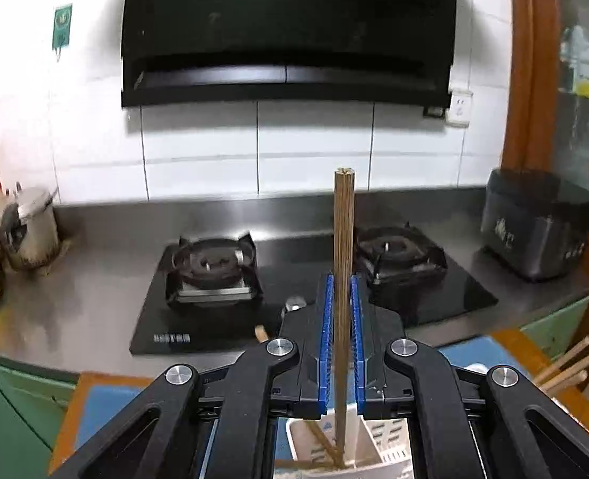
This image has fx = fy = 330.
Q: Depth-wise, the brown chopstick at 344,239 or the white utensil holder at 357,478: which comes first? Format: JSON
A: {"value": "brown chopstick"}
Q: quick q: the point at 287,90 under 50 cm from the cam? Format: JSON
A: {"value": false}
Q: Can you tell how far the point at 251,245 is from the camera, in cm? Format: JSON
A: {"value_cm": 80.5}
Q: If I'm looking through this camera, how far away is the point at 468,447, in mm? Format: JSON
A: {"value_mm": 48}
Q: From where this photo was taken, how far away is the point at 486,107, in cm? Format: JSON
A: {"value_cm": 88.8}
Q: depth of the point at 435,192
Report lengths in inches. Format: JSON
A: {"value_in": 38.3}
